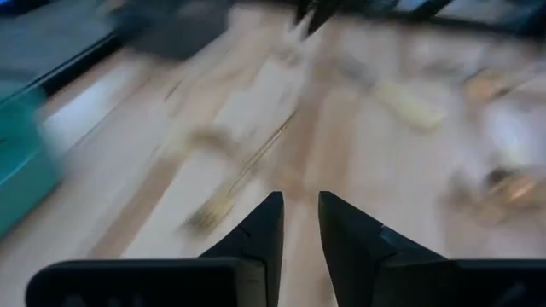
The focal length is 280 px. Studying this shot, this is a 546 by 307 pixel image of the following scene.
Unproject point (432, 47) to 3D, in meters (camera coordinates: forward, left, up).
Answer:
(0.516, -0.296, 0.205)

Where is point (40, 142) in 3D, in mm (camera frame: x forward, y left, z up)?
(236, 203, 12)

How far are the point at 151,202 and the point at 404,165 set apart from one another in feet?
0.89

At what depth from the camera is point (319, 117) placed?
362mm

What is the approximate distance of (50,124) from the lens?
329 mm

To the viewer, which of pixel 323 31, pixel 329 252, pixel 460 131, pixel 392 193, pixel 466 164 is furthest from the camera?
pixel 323 31

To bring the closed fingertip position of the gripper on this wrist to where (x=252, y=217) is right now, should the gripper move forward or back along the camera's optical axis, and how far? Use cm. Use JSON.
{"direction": "back", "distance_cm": 2.8}

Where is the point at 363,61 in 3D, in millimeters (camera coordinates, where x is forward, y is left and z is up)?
(467, -148, 160)

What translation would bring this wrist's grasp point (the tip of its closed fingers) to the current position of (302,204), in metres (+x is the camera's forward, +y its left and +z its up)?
(0.158, -0.016, -0.027)

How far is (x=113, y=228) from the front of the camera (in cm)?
24.2

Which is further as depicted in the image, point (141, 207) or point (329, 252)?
point (141, 207)

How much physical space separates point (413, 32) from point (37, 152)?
63.3cm

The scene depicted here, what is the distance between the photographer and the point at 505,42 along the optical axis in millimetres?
546

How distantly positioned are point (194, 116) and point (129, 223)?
15.5 cm

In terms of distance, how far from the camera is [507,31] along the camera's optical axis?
549 mm

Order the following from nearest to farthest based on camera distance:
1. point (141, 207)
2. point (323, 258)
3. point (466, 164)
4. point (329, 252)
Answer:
point (329, 252) < point (323, 258) < point (141, 207) < point (466, 164)

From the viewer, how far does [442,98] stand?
1.321 ft

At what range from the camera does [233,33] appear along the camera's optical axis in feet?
1.70

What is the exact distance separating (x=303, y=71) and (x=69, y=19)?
2896 mm

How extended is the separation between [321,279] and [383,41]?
1.549ft

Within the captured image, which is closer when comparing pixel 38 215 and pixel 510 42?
pixel 38 215

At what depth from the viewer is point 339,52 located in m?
0.49

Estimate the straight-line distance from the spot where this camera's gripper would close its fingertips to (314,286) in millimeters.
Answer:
137

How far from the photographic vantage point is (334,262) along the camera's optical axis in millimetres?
85

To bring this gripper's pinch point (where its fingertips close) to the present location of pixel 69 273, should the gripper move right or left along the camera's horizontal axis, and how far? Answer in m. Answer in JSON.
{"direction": "left", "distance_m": 0.037}

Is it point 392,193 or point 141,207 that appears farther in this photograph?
point 392,193

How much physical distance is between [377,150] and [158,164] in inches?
9.71
